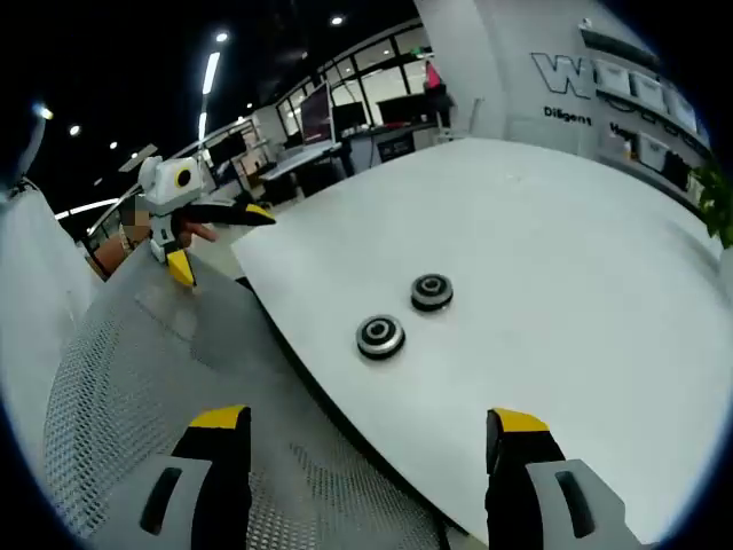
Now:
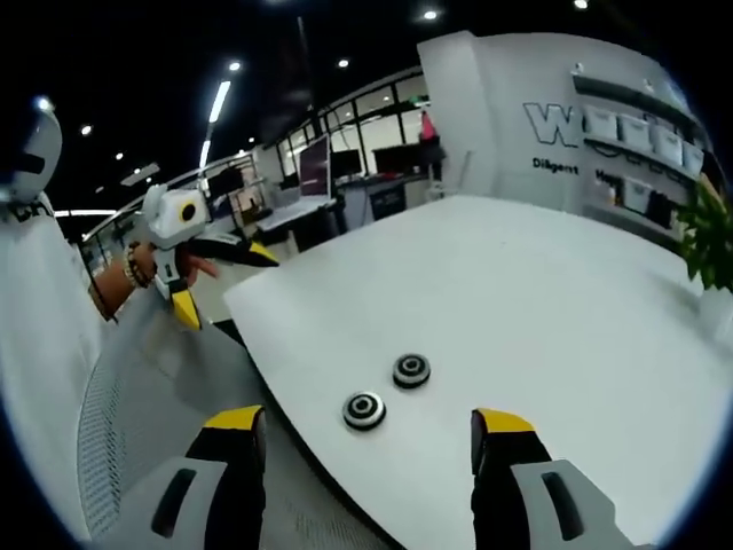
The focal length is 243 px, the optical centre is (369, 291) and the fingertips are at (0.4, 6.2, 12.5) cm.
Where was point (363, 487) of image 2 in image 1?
[381, 428]
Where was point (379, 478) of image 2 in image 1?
[399, 416]
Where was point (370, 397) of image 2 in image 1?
[387, 320]
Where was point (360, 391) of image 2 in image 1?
[375, 314]
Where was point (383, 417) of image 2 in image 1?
[401, 343]
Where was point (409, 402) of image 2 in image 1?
[429, 327]
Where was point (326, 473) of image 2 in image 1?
[342, 416]
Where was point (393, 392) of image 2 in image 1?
[411, 315]
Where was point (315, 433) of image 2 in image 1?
[326, 369]
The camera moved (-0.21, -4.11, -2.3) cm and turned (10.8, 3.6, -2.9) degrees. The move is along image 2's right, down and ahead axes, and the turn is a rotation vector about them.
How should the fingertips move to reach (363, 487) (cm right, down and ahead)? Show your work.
Match in image 1: (381, 428)
Lens distortion: too large to triangulate
Depth by eye ≈ 16.6 cm
Right of the camera ≈ -0.5 cm
Down from the camera ≈ 17.6 cm
From the fingertips = (right, down, depth) - fingertips = (-0.5, 17.6, 16.6) - (0.4, 6.2, 12.5) = (-0.9, 11.4, 4.1) cm
Would closing now pinch that exact spot? no
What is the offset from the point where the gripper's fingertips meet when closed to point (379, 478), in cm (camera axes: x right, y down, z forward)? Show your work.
Match in image 1: (399, 416)
Lens distortion: too large to triangulate
Depth by eye ≈ 17.2 cm
Right of the camera ≈ 0.9 cm
Down from the camera ≈ 16.9 cm
From the fingertips = (right, down, depth) - fingertips = (0.9, 16.9, 17.2) - (0.4, 6.2, 12.5) = (0.5, 10.7, 4.7) cm
Would closing now pinch that exact spot? no
